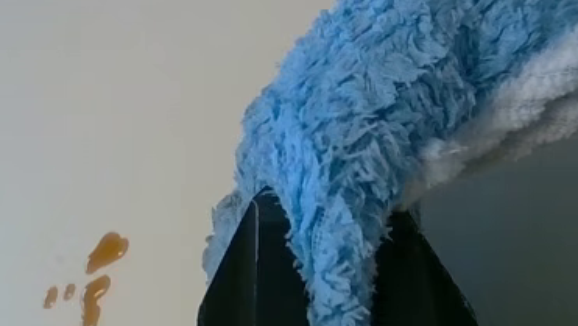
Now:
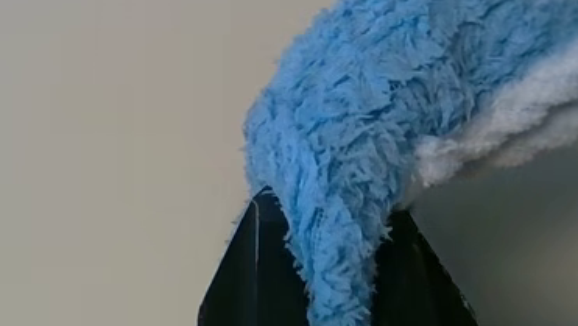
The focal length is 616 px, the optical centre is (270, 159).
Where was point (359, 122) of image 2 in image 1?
moved
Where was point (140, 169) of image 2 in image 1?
hidden
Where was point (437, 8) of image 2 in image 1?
moved
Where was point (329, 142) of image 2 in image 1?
moved
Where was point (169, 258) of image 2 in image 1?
hidden
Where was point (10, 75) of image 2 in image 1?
[198, 75]
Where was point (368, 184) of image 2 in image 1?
moved
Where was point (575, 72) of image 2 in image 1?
moved
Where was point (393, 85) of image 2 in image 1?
moved
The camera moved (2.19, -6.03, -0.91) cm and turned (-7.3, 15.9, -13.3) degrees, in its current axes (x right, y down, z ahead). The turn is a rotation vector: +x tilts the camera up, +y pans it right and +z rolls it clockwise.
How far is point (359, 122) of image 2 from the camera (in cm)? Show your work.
Match in image 1: it moved, so can't triangulate
Estimated depth ≈ 10.2 cm
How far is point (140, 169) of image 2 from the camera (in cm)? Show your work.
Match in image 1: hidden, so can't triangulate
Estimated depth ≈ 25.8 cm
